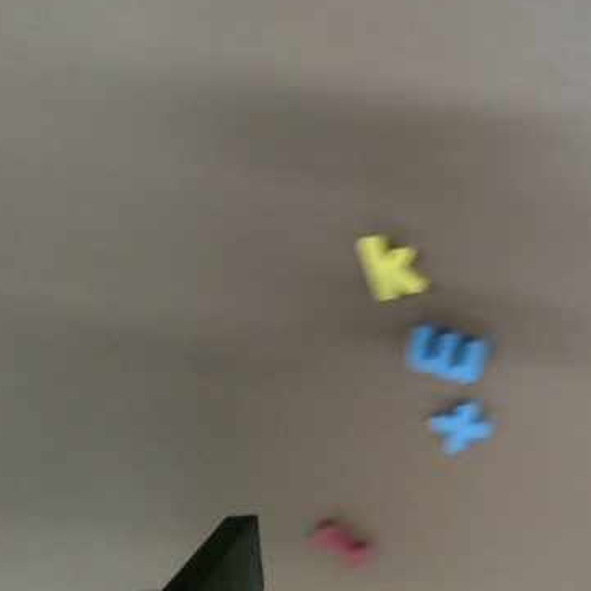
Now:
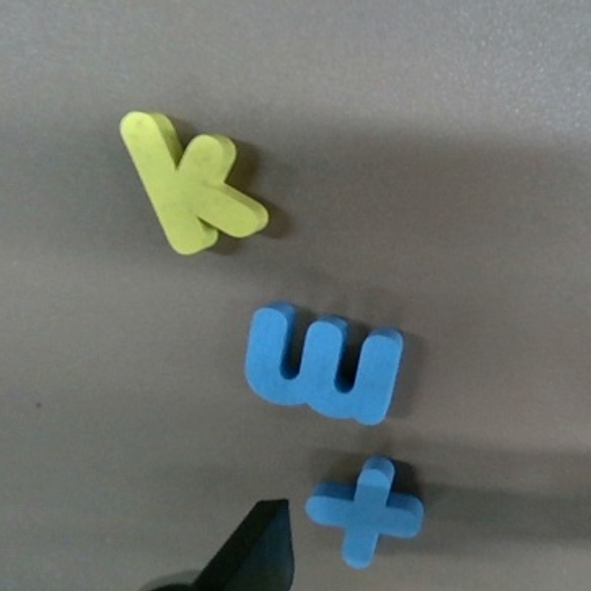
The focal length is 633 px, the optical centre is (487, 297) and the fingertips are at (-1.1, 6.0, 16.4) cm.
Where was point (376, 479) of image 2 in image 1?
[466, 410]
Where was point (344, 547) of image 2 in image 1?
[443, 445]
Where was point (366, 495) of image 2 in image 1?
[459, 418]
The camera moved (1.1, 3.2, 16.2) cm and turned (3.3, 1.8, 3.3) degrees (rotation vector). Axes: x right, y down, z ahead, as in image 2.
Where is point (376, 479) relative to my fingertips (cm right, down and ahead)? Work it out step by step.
Same point in image 1: (466, 410)
Lens distortion: small
Without the rotation = (466, 410) rotated by (-3.3, -1.8, -3.3) degrees = (453, 450)
Shift in x = 453 - 376 = 77 px
Pixels from centre = 453 - 487 = -34 px
Depth = (focal length · move right - pixels from centre · move ahead) / shift = (633 · 1.1 - (-34) · 16.2) / 77 = (696.3 - (-550.8)) / 77 = 1247.1 / 77 = 16.2 cm
Right of the camera = (x - centre x) · depth / focal length = (376 - 487) · 16.2 / 633 = -2.8 cm
Down from the camera = (y - centre y) · depth / focal length = (479 - 297) · 16.2 / 633 = 4.7 cm
Offset = (right, down, depth) - fingertips = (-2.8, 4.7, 16.2) - (-1.1, 6.0, 16.4) = (-1.7, -1.3, -0.2) cm
Between the fingers? maybe
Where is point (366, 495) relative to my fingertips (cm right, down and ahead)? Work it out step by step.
Same point in image 1: (459, 418)
Lens distortion: small
Without the rotation = (459, 418) rotated by (-3.3, -1.8, -3.3) degrees = (447, 458)
Shift in x = 447 - 366 = 81 px
Pixels from centre = 447 - 487 = -40 px
Depth = (focal length · move right - pixels from centre · move ahead) / shift = (633 · 1.1 - (-40) · 16.2) / 81 = (696.3 - (-648)) / 81 = 1344.3 / 81 = 16.6 cm
Right of the camera = (x - centre x) · depth / focal length = (366 - 487) · 16.6 / 633 = -3.2 cm
Down from the camera = (y - centre y) · depth / focal length = (495 - 297) · 16.6 / 633 = 5.2 cm
Offset = (right, down, depth) - fingertips = (-3.2, 5.2, 16.6) - (-1.1, 6.0, 16.4) = (-2.1, -0.8, 0.2) cm
Between the fingers? maybe
